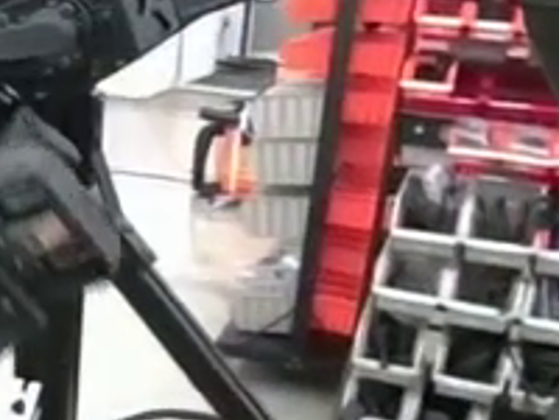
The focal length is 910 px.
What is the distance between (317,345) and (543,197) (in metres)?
0.748

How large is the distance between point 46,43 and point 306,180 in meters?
2.190

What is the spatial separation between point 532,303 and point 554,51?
1683mm

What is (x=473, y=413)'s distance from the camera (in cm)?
215.7

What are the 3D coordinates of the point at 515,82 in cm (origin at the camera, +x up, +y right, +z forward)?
(26.6, 48.7, 218.2)

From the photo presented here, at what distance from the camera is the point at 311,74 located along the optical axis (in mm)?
2489

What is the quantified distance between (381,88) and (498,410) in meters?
0.791

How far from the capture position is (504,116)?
6.979 ft

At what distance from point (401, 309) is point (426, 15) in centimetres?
65.7

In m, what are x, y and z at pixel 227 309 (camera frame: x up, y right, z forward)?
(-0.307, -0.163, 2.854)

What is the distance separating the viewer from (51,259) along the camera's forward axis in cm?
30.5

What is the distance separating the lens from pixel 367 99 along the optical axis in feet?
7.766

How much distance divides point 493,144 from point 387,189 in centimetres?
29.4

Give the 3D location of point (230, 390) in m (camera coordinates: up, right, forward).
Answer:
(-0.107, -0.029, 0.544)

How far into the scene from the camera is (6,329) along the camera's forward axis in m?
0.310

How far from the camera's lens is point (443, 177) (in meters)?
2.122

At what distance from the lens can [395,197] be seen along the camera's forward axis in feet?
7.219

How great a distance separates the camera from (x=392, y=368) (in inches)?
85.20
